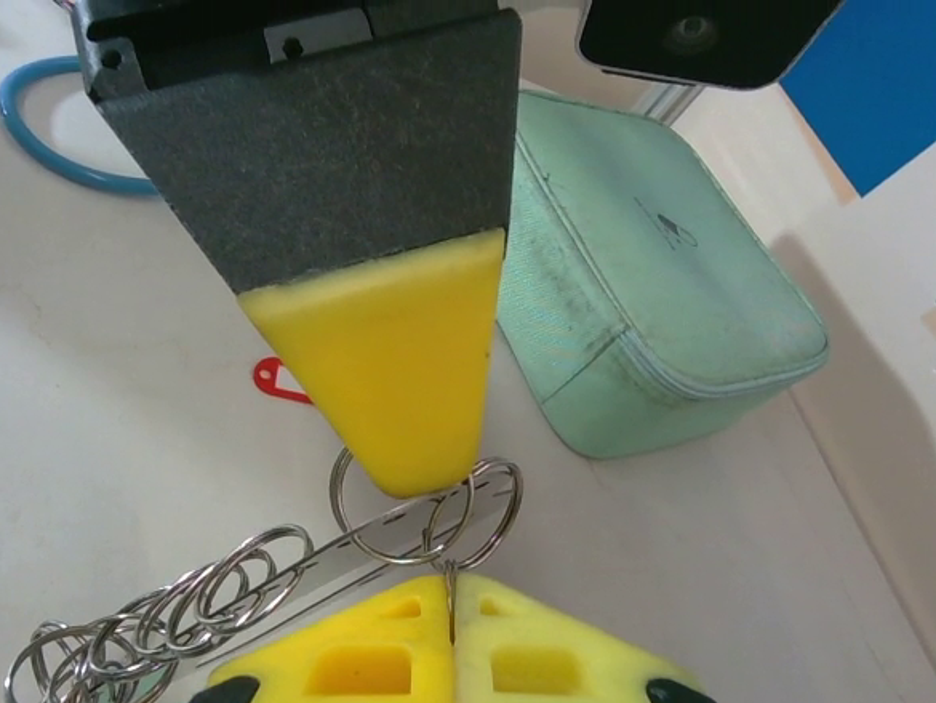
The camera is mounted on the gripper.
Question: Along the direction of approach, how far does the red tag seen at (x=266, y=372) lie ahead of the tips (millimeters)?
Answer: around 224 millimeters

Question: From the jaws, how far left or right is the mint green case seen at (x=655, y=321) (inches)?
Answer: right by 4.7 inches

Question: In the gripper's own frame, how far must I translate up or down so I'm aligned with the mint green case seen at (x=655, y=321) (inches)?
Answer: down by 2.4 inches

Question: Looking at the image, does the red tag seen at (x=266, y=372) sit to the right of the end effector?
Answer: no

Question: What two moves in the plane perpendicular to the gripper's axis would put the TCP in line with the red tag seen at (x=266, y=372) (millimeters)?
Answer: left by 95 millimeters, down by 69 millimeters

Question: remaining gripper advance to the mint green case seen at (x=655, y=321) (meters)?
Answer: around 0.277 meters

